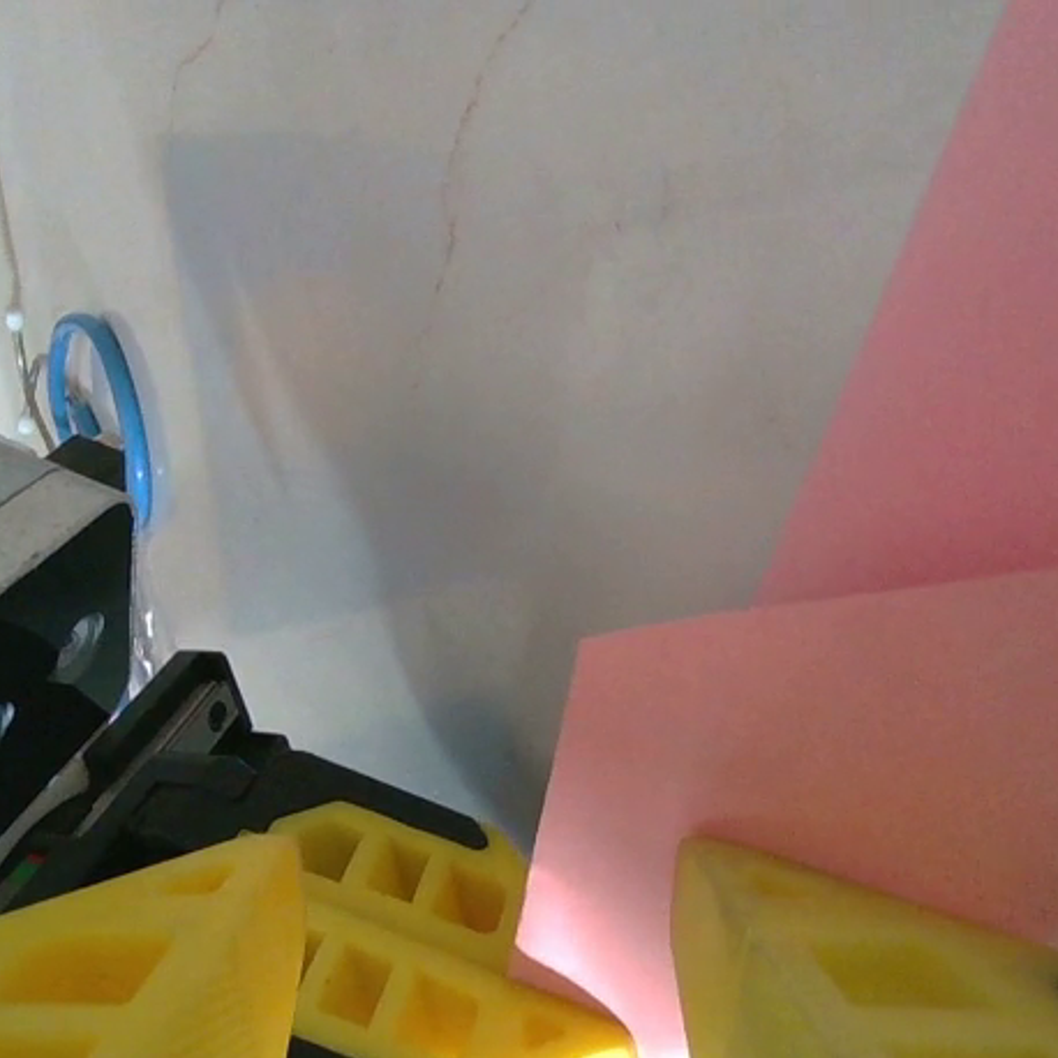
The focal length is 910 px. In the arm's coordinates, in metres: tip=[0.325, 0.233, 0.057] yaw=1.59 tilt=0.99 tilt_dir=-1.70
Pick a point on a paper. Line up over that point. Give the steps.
Paper: pixel (920, 671)
Going straight down, the gripper lands at: (783, 750)
Gap right in the picture ~ 0.017 m
Gap up in the picture ~ 0.021 m
Picture right, in the arm's axes = (cos(yaw), sin(yaw)) = (cos(1.59), sin(1.59)) = (-0.019, 1.000)
Picture up, in the arm's axes = (-sin(yaw), cos(yaw)) = (-1.000, -0.019)
Move = gap right * picture right + gap up * picture up = 0.017 * (-0.019, 1.000) + 0.021 * (-1.000, -0.019) = (-0.021, 0.017) m
Target = tip + move = (0.325, 0.233) + (-0.021, 0.017) = (0.304, 0.250) m
Distance to move = sqrt((-0.021)**2 + 0.017**2) = 0.027 m
Lined up before the move (within 0.02 m)? 0.027 >= 0.02, so no
